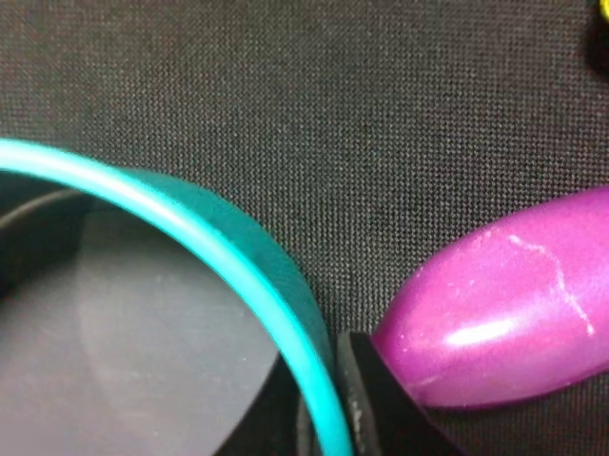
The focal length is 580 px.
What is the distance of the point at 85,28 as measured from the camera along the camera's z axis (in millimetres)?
186

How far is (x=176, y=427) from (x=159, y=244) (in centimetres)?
4.6

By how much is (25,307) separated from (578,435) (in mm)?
177

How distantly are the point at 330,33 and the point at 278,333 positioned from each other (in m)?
0.124

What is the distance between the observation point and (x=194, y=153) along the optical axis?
190 millimetres

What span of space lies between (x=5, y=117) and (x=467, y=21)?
15.1 centimetres

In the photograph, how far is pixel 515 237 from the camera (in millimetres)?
149

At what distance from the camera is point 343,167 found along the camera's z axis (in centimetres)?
18.9

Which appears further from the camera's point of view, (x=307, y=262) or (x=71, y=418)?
(x=307, y=262)

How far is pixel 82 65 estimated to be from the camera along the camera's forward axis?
18.7cm

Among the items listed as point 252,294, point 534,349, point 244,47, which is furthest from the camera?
point 244,47

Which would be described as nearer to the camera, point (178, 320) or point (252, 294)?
point (252, 294)

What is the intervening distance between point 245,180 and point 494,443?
0.122 m

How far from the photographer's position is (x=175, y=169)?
0.624ft

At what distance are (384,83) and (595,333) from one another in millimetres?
95

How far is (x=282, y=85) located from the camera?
18.6 centimetres

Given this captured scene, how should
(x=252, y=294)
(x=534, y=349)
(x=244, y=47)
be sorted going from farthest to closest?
(x=244, y=47) > (x=534, y=349) > (x=252, y=294)

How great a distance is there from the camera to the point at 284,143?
189 millimetres

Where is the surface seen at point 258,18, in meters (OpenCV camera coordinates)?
(-0.015, -0.067, 0.184)

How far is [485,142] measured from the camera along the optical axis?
187 mm

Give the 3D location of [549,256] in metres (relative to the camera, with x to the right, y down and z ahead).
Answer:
(0.060, 0.007, 0.145)

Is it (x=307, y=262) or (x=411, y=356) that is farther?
(x=307, y=262)

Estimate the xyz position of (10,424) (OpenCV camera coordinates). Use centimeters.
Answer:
(-7.5, 5.0, 14.9)
